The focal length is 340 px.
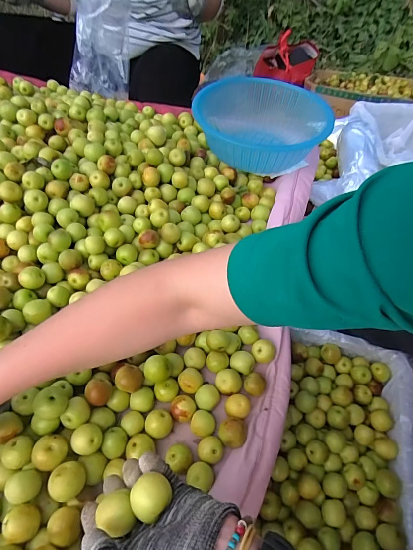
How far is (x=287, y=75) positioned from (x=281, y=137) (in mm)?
1000

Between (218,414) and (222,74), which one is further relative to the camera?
(222,74)

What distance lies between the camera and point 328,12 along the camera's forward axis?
1949mm

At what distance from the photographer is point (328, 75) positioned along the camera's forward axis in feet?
5.826

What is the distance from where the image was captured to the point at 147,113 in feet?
2.728

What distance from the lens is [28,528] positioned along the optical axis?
0.315 meters

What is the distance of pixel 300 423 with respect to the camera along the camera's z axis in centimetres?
57.5

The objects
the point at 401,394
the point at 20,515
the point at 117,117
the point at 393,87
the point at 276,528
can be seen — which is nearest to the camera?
the point at 20,515

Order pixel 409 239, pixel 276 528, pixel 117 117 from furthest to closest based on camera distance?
pixel 117 117 > pixel 276 528 > pixel 409 239

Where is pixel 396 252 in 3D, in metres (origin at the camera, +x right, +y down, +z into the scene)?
(0.107, -0.012, 0.190)

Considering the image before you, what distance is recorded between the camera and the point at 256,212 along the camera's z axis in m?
0.661

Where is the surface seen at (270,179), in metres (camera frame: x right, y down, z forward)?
(0.140, -0.208, 0.737)

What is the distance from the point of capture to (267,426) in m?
0.416

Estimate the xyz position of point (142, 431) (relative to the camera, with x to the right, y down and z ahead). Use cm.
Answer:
(-7.6, 18.6, 40.3)

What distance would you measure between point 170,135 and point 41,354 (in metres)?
0.611

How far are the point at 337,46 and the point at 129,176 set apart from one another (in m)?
1.972

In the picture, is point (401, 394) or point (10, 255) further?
point (401, 394)

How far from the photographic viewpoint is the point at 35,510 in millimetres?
326

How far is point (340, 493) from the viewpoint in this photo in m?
0.505

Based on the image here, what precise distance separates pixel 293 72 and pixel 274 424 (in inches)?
68.89

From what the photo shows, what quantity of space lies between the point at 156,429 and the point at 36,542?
0.480 ft

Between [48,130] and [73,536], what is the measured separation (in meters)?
0.658

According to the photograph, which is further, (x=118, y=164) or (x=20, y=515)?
(x=118, y=164)
